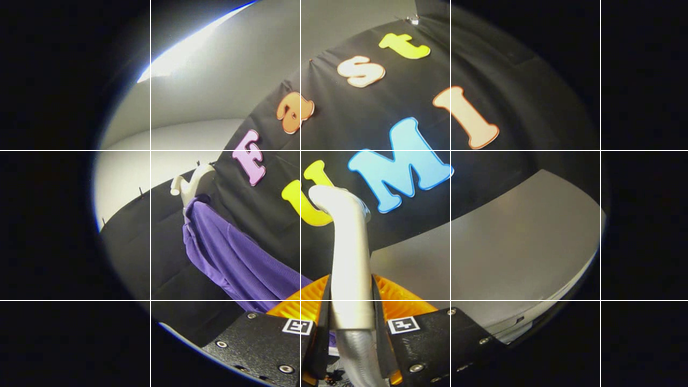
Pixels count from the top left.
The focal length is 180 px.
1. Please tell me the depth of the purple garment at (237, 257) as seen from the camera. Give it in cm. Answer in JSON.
{"estimate_cm": 28.4}
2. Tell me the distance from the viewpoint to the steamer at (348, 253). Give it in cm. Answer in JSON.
{"estimate_cm": 12.0}
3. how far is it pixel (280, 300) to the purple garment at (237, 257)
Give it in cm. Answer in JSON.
{"estimate_cm": 13.6}
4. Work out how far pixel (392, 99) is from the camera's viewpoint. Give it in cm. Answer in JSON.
{"estimate_cm": 55.9}
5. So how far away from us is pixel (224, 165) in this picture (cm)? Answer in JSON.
{"estimate_cm": 100.5}
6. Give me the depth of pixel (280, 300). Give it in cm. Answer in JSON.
{"estimate_cm": 29.5}
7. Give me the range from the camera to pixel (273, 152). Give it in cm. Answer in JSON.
{"estimate_cm": 85.8}
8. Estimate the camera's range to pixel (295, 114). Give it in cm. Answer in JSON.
{"estimate_cm": 75.4}
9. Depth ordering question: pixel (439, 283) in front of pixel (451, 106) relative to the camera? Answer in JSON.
{"estimate": true}
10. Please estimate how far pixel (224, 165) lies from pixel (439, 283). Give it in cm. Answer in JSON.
{"estimate_cm": 137.1}
